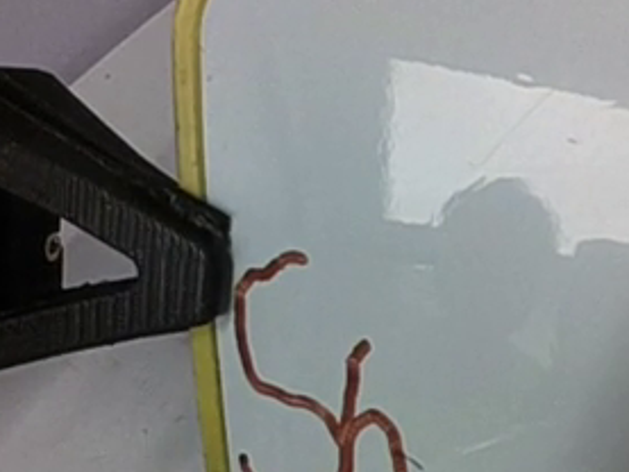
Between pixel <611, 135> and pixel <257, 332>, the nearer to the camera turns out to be pixel <611, 135>.
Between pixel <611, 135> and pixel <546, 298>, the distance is 28 mm.
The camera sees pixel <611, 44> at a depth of 105 mm.
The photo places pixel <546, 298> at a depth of 118 mm.
